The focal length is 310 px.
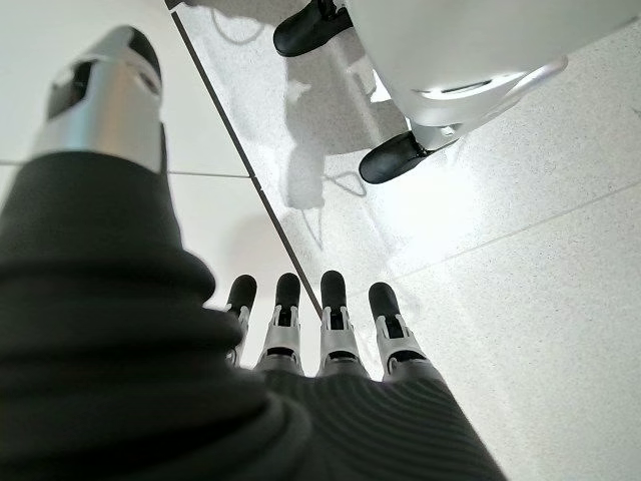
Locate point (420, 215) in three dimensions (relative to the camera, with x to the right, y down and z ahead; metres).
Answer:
(0.207, -0.015, 0.540)

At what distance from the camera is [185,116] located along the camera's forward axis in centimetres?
42.9

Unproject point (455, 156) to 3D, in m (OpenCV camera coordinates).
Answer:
(0.256, -0.111, 0.523)

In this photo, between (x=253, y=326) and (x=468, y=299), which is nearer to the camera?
(x=253, y=326)

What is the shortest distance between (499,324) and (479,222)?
0.167m

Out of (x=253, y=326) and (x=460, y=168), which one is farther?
(x=460, y=168)

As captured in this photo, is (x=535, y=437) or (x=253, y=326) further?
(x=535, y=437)

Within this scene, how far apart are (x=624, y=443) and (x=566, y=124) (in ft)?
1.617

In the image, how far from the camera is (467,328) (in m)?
0.534

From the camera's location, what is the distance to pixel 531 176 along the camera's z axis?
0.498 m

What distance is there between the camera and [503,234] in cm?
51.1

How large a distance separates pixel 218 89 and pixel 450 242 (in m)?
0.501

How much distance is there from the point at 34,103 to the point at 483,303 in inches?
24.09

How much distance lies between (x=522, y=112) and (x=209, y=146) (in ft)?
1.575

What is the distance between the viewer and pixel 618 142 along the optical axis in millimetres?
480

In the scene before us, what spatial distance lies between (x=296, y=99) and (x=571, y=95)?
426 mm

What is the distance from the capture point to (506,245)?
511 mm

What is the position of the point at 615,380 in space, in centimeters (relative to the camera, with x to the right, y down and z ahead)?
(47.6, 23.3, 48.6)

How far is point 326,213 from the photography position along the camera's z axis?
57.9cm

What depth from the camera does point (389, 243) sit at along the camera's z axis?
556mm

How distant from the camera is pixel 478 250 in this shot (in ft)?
1.712
